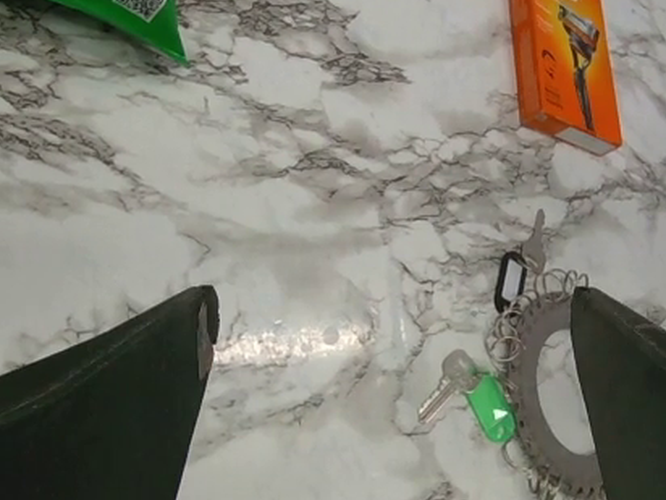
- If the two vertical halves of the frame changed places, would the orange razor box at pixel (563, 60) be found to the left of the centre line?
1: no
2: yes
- 2
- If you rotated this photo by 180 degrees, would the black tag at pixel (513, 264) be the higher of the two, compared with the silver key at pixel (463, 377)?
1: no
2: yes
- 1
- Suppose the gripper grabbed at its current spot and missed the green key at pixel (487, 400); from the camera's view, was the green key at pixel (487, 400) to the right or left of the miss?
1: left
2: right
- 2
